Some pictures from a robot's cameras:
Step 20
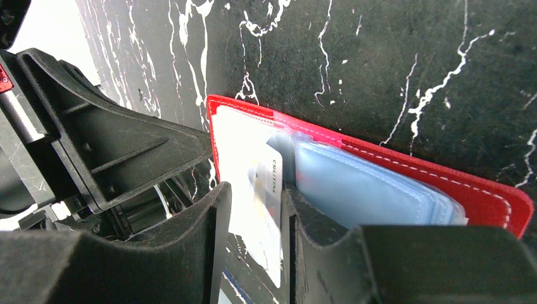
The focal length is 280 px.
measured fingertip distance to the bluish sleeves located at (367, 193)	7 centimeters
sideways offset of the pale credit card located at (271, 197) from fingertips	right: 1 centimeter
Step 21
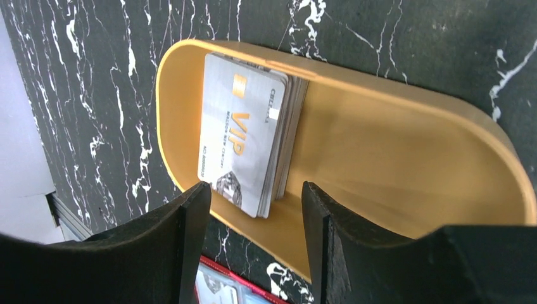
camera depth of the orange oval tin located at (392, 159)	14 centimeters
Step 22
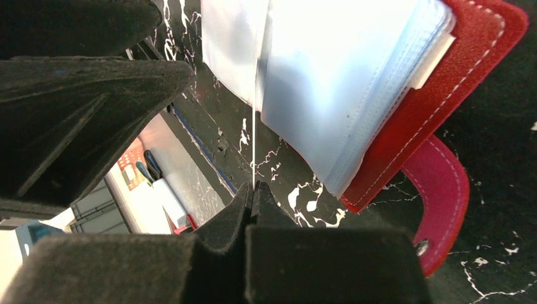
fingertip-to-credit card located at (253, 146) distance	7 centimeters
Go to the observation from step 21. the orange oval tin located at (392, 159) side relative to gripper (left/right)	right
